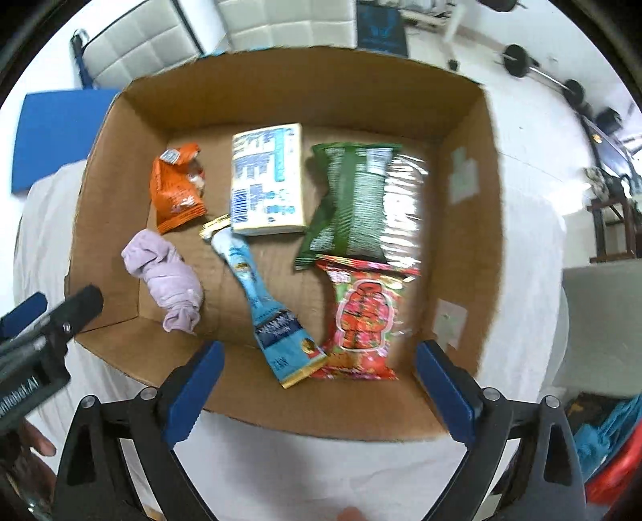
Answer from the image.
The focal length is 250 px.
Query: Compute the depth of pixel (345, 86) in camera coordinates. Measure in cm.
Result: 15.1 cm
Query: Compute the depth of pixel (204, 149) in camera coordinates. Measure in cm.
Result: 22.2 cm
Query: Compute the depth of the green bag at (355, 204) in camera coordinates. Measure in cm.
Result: 16.5 cm
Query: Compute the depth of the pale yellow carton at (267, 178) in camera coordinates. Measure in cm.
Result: 17.4 cm
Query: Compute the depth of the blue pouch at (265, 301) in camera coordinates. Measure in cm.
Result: 18.3 cm
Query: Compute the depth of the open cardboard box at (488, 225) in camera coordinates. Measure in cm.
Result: 12.4 cm
